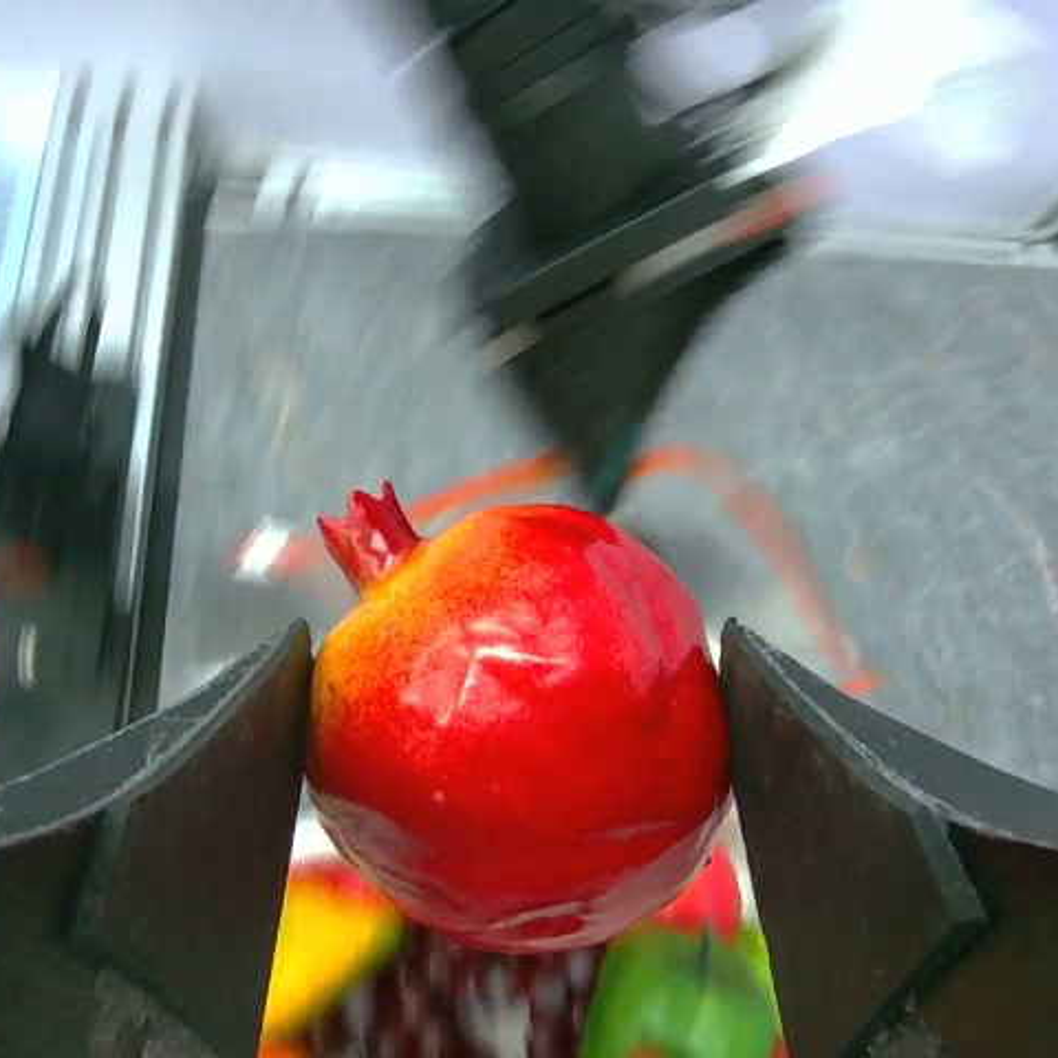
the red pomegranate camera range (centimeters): 11.7
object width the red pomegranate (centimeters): 6.5
